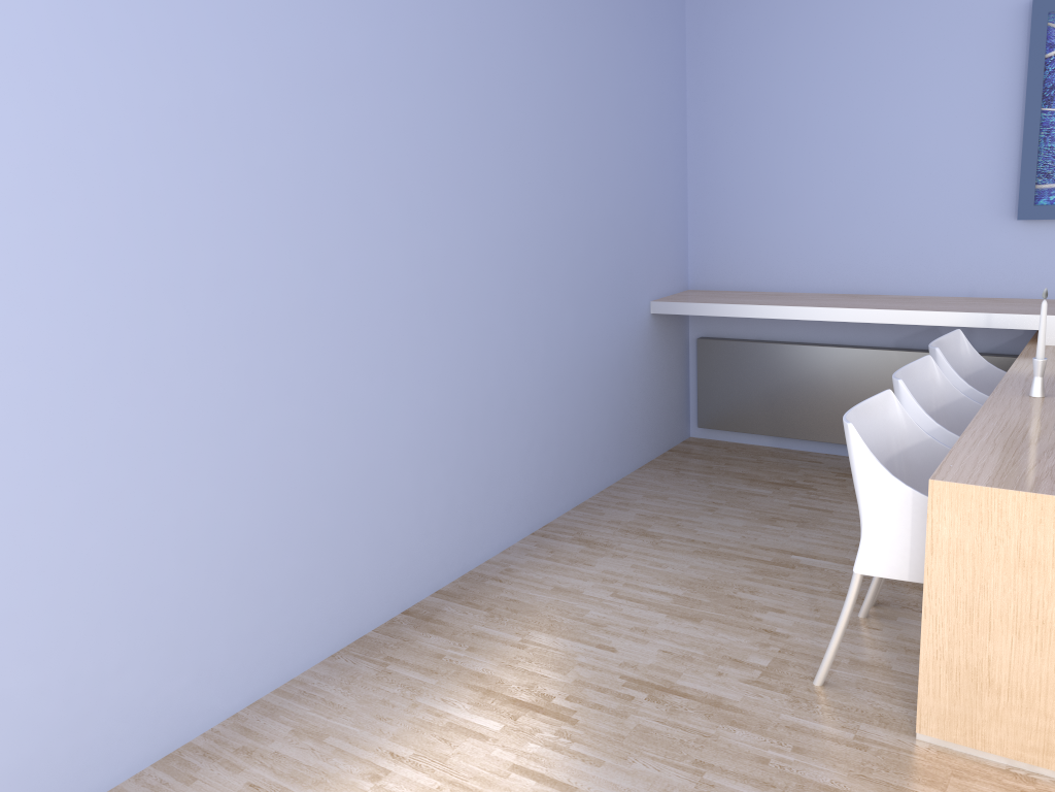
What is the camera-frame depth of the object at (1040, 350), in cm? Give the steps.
Opposite edges: (1047, 291), (1036, 397)
Physical size across the line of sight ≈ 34.0 cm
Size in the image = √((1047 - 1036)² + (397 - 291)²) = 107 px
Focal length ≈ 910 px
Distance = focal length · physical size / size in the image = 910 · 34.0 / 107 = 289.2 cm
